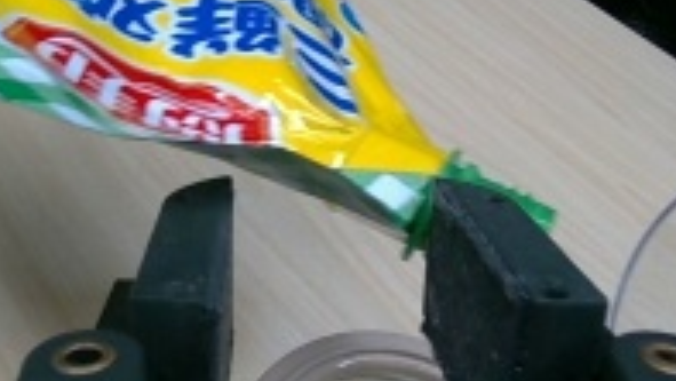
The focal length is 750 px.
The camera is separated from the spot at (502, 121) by 0.439 m.
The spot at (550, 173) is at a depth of 0.416 m.
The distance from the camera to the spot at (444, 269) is 0.096 m.
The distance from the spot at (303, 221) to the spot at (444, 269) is 0.245 m.
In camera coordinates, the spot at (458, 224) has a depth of 0.091 m.
